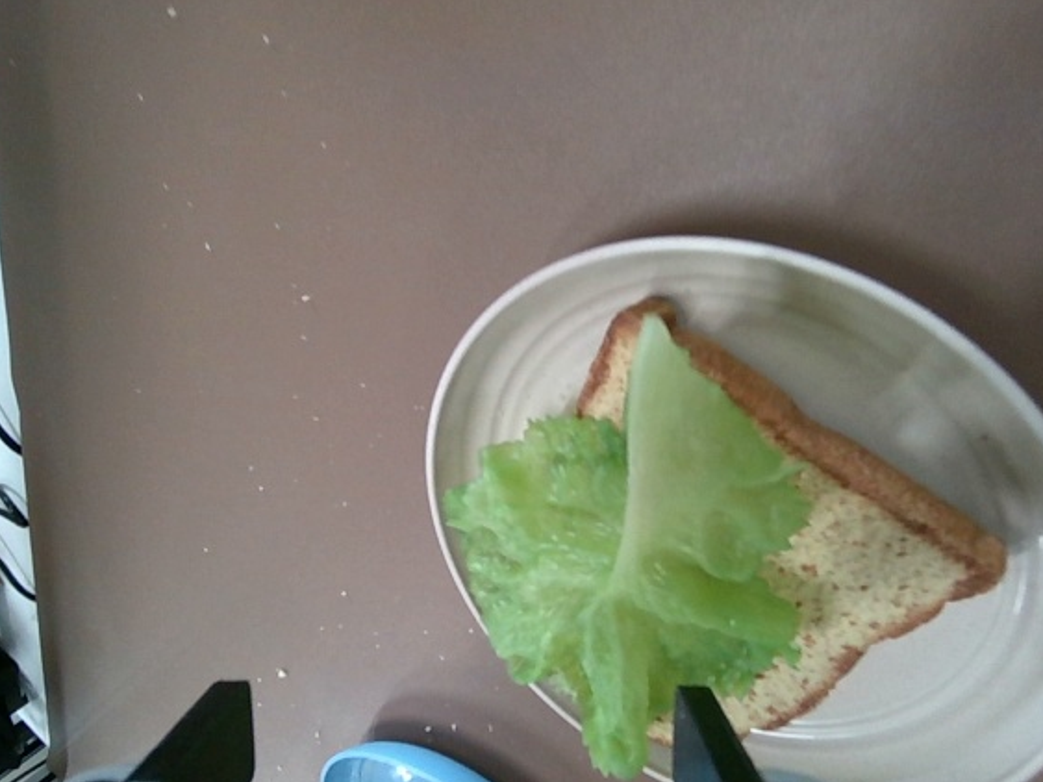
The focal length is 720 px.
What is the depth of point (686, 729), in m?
0.136
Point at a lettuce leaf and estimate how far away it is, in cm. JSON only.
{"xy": [638, 519], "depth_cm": 17.5}
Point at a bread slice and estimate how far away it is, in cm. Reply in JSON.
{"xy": [886, 553], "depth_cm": 18.4}
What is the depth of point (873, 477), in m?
0.182
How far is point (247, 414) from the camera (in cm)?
35.3
